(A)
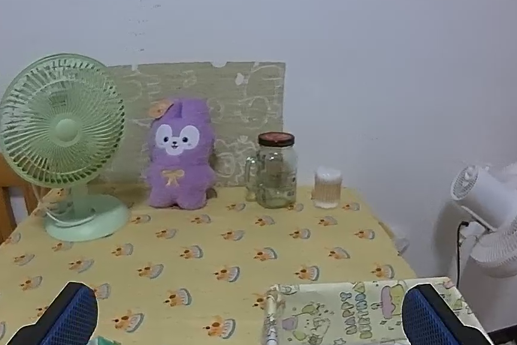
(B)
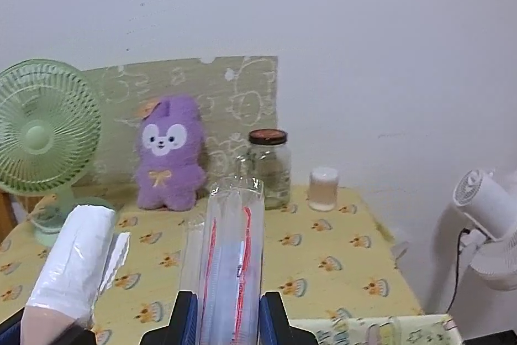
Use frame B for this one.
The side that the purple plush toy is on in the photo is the left.
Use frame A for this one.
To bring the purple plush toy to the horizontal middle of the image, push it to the right.
